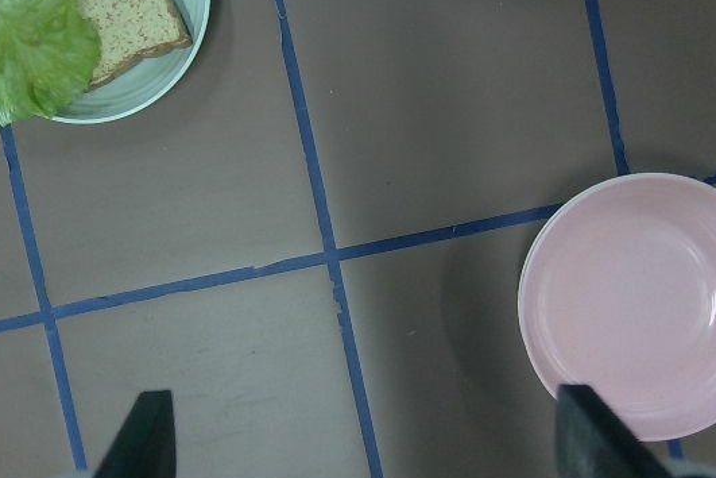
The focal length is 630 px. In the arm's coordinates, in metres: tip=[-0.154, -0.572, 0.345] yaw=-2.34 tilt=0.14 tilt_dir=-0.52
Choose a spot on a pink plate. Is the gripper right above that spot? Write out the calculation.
Pink plate: at (630, 278)
Where the gripper would land: (346, 254)
Gap right in the image ≈ 0.225 m
Gap up in the image ≈ -0.022 m
Image right, in the arm's axes = (cos(yaw), sin(yaw)) = (cos(-2.34), sin(-2.34)) = (-0.696, -0.718)
Image up, in the arm's axes = (-sin(yaw), cos(yaw)) = (0.718, -0.696)
Move = gap right × image right + gap up × image up = 0.225 × (-0.696, -0.718) + (-0.022) × (0.718, -0.696) = (-0.172, -0.146) m
Target = tip + move = (-0.154, -0.572) + (-0.172, -0.146) = (-0.326, -0.718) m
Distance to move = √((-0.172)² + (-0.146)²) = 0.226 m
Lined up (within 0.02 m)? 0.226 ≥ 0.02, so no
